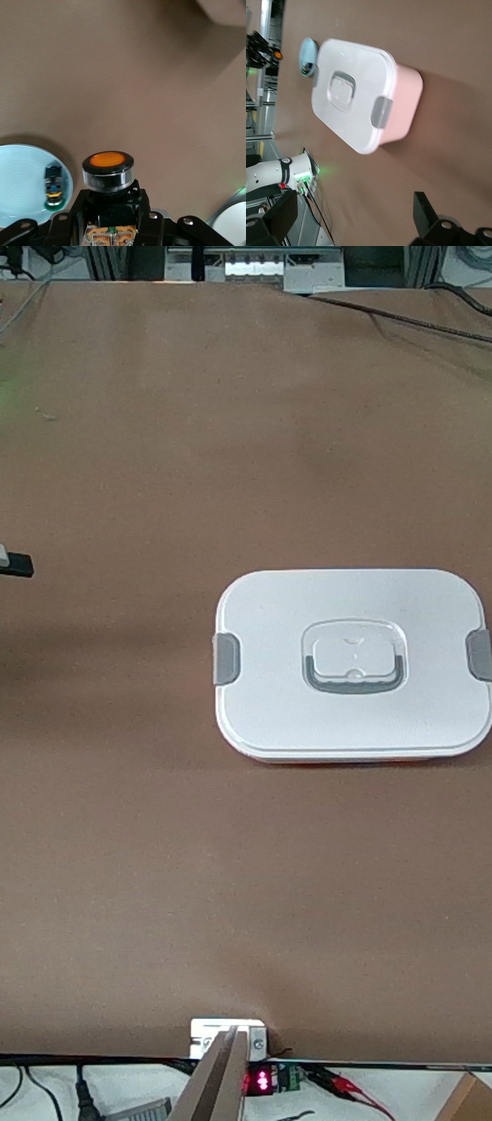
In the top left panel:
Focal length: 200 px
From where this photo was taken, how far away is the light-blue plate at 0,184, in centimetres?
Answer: 35.6 centimetres
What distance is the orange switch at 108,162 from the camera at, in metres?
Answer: 0.143 metres
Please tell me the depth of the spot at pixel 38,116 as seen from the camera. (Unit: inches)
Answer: 12.7 inches
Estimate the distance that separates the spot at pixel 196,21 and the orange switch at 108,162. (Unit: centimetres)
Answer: 29.2 centimetres
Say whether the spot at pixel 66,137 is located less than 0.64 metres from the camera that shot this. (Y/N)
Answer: Y
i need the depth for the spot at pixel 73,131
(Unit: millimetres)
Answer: 347 millimetres
